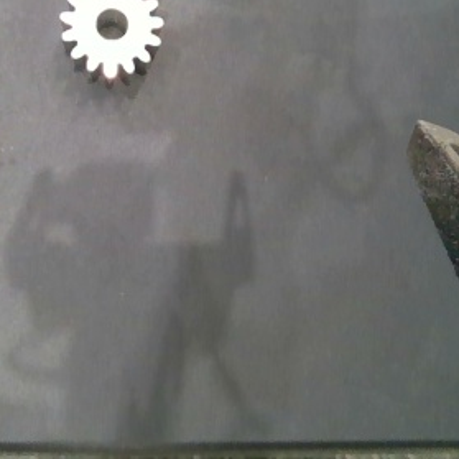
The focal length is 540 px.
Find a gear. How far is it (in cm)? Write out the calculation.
Pixel: (109, 20)
Endpoints: (66, 42), (155, 8)
Apparent size = √((155 - 66)² + (42 - 8)²) = 95 px
Real size ≈ 4.7 cm
Distance = focal length × real size / apparent size = 540 × 4.7 / 95 = 26.7 cm
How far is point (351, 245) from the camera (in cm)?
30.1
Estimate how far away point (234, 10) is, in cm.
29.6
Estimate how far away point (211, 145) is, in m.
0.294
